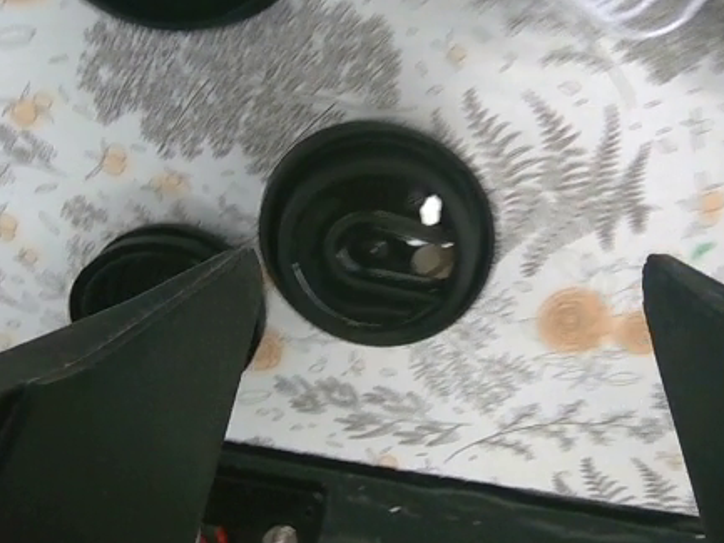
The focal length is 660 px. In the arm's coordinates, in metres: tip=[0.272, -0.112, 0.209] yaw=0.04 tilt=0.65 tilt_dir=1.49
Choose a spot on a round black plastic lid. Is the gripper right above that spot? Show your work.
Round black plastic lid: at (377, 221)
Where the gripper would land: (429, 186)
Offset right in the image ≈ -0.020 m
Offset up in the image ≈ -0.012 m
Image right, in the arm's axes = (cos(yaw), sin(yaw)) = (cos(0.04), sin(0.04)) = (0.999, 0.040)
Image up, in the arm's axes = (-sin(yaw), cos(yaw)) = (-0.040, 0.999)
Move = offset right × image right + offset up × image up = -0.020 × (0.999, 0.040) + (-0.012) × (-0.040, 0.999) = (-0.019, -0.013) m
New position = tip + move = (0.272, -0.112) + (-0.019, -0.013) = (0.253, -0.125) m
Length of the move = √((-0.019)² + (-0.013)²) = 0.023 m
Lined up (within 0.02 m)? 0.023 ≥ 0.02, so no
